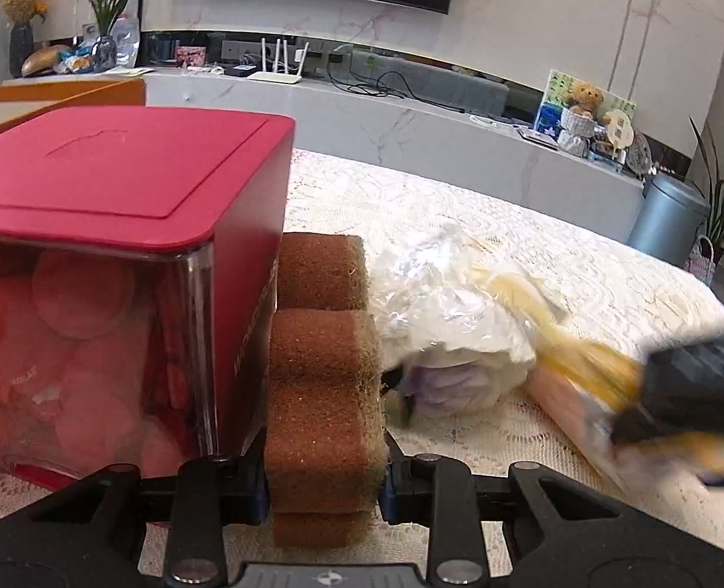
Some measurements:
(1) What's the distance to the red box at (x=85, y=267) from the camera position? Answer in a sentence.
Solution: By my estimate, the red box at (x=85, y=267) is 82 mm from the camera.
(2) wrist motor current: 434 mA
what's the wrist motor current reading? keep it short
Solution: 434 mA
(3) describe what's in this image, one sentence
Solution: A black gripper is at a table with a white lacy cloth, next to a red box and some plastic-wrapped items, with a marble-look counter and a wall in the background.
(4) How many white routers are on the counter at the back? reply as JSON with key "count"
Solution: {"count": 1}
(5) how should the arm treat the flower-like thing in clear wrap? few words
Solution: Gently, without crushing it
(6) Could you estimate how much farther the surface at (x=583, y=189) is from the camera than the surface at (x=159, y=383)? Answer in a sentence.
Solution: Compared with the surface at (x=159, y=383), the surface at (x=583, y=189) is farther from the lens by 1352 mm.
